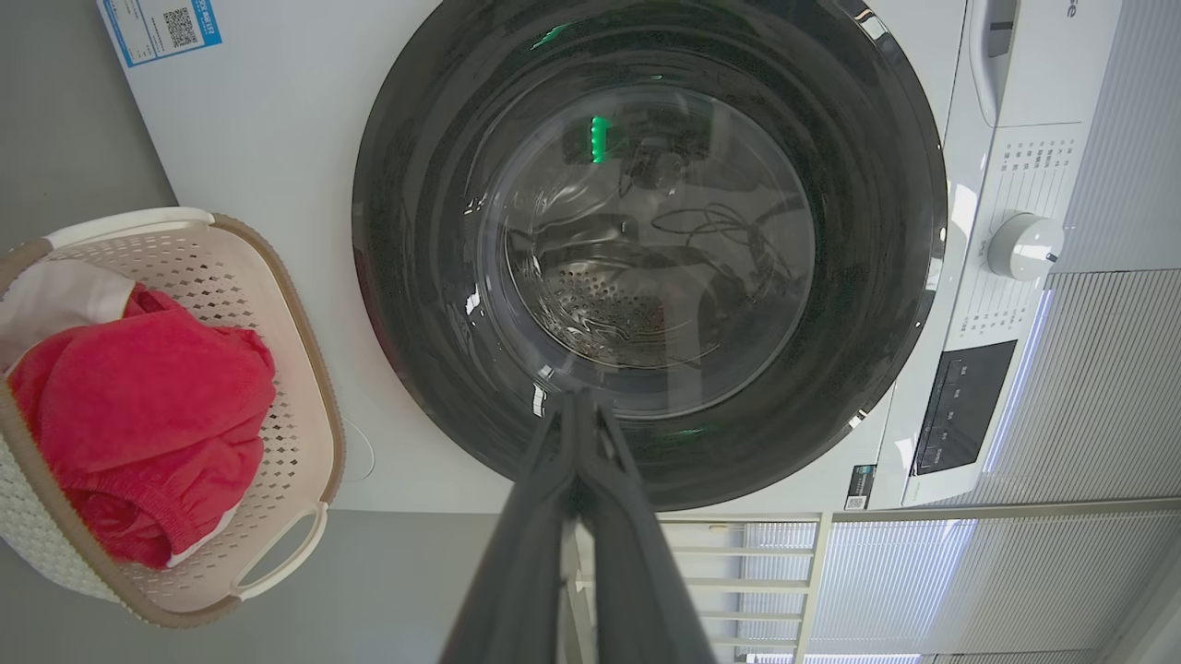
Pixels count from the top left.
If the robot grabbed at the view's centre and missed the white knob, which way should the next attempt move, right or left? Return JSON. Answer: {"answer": "right"}
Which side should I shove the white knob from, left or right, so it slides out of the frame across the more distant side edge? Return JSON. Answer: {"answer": "right"}
